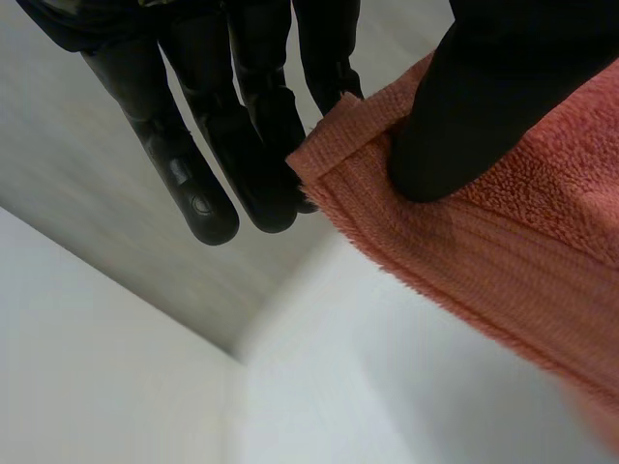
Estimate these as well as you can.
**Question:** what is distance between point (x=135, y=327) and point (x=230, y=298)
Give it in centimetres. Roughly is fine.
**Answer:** 16 cm

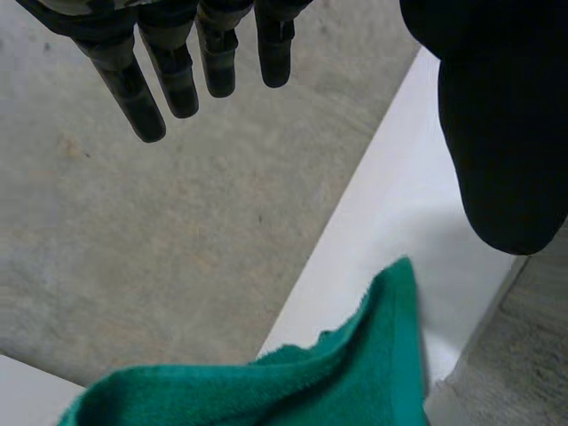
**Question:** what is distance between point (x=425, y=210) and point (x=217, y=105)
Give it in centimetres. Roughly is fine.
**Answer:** 37 cm

